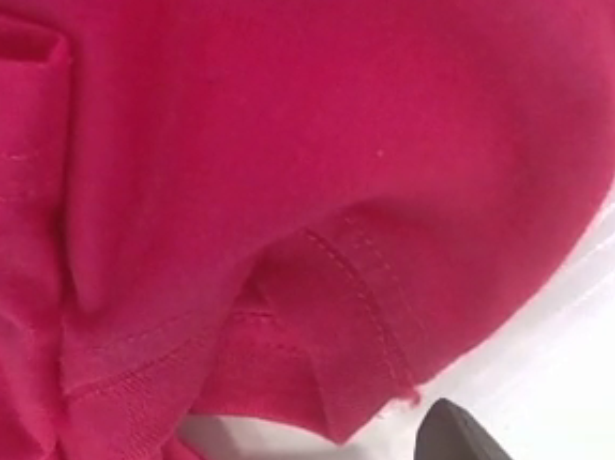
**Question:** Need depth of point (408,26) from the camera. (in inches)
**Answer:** 5.2in

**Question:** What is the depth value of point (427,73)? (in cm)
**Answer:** 13.4cm

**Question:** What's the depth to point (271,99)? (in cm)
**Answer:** 13.5cm

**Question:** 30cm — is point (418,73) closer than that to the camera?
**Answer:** yes

